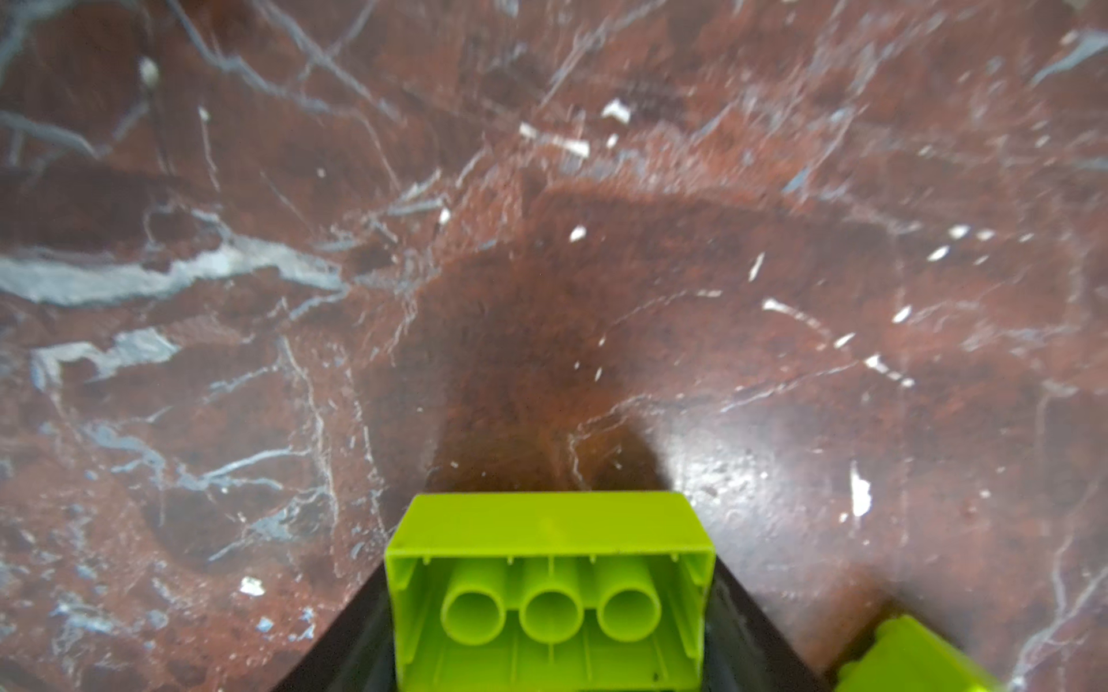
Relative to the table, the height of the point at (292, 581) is zero centimetres.
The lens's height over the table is nine centimetres.
